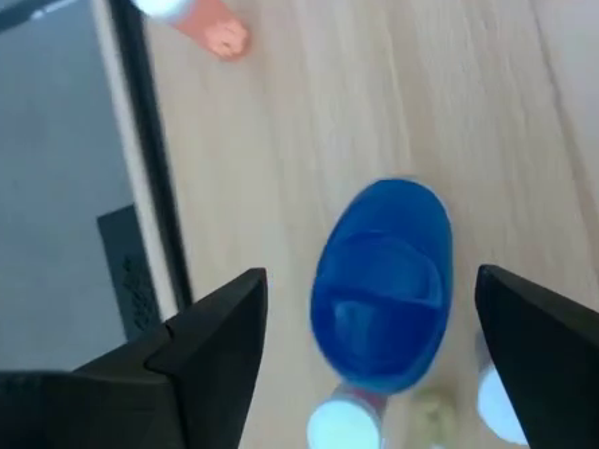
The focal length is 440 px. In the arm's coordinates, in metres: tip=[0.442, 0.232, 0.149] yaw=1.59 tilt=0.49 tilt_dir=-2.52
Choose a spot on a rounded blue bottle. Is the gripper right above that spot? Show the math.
Rounded blue bottle: pixel (384, 288)
Spot straight below the gripper: (380, 282)
Gap right in the picture ≈ 0.001 m
Gap up in the picture ≈ -0.001 m
Picture right, in the arm's axes = (cos(yaw), sin(yaw)) = (cos(1.59), sin(1.59)) = (-0.019, 1.000)
Picture up, in the arm's axes = (-sin(yaw), cos(yaw)) = (-1.000, -0.019)
Move = gap right × picture right + gap up × picture up = 0.001 × (-0.019, 1.000) + (-0.001) × (-1.000, -0.019) = (0.001, 0.001) m
Target = tip + move = (0.442, 0.232) + (0.001, 0.001) = (0.443, 0.233) m
Distance to move = √(0.001² + 0.001²) = 0.001 m
Lined up (within 0.02 m)? 0.001 < 0.02, so yes
